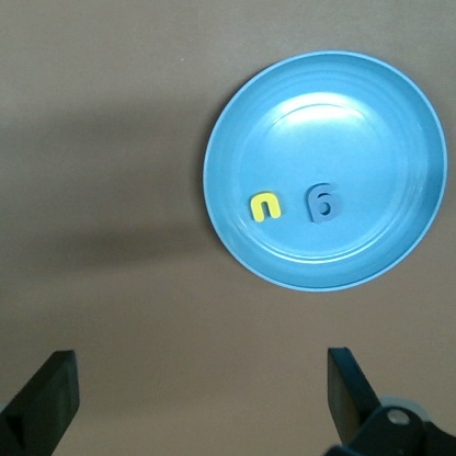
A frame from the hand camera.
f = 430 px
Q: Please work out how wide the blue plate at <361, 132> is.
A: Around 0.197 metres
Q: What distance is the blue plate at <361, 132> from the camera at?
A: Around 0.352 metres
